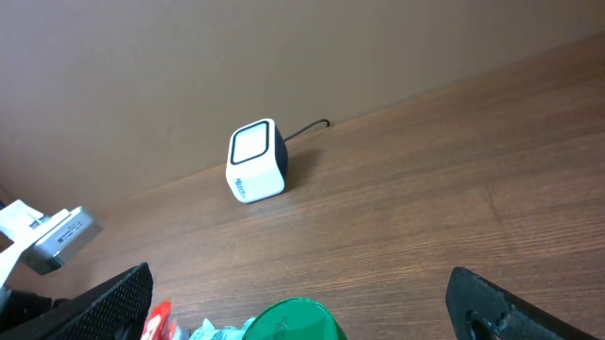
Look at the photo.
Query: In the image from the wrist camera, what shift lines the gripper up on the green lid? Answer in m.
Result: left: 0.002 metres, then down: 0.091 metres
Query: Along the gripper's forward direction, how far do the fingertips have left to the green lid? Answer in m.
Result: 0.060 metres
